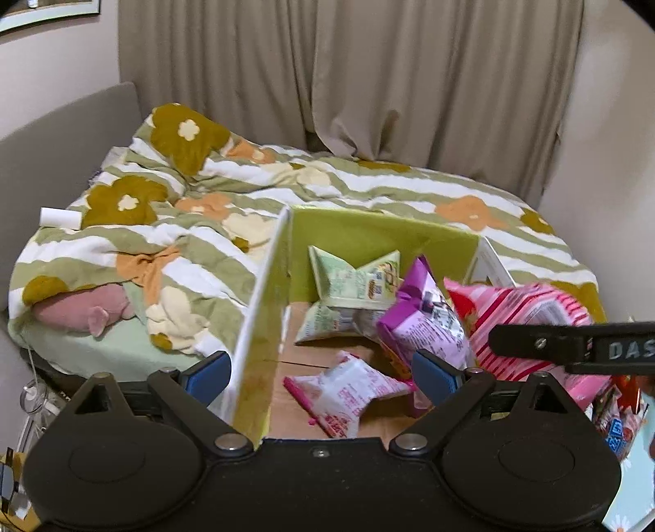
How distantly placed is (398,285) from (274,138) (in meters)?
1.23

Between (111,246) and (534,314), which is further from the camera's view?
(111,246)

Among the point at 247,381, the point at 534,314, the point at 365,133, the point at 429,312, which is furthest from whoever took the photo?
the point at 365,133

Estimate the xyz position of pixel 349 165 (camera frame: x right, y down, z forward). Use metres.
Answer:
(0.105, -0.453, 1.095)

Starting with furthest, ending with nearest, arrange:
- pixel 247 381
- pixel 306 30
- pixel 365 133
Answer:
pixel 365 133, pixel 306 30, pixel 247 381

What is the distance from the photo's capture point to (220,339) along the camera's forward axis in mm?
534

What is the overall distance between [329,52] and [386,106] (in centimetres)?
32.2

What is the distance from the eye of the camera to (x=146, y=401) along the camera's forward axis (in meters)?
0.08

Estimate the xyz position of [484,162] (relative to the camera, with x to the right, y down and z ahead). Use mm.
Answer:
(786, -588, 1238)

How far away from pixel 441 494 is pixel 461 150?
1521mm

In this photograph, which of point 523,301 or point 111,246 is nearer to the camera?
point 523,301

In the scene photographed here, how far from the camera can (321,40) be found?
2.880 feet

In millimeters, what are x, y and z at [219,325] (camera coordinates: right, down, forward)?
(-191, 77, 545)

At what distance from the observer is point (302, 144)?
1.30 meters

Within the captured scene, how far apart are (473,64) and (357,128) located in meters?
0.64

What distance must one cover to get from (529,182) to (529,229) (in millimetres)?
501

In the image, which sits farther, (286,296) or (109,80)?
(109,80)

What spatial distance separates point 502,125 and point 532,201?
44.7 centimetres

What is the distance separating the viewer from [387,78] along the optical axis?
1.01 m

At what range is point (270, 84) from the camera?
109.6 cm

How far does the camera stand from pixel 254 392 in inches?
8.43

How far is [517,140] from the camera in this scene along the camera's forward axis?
44.42 inches

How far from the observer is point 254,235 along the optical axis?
766 mm
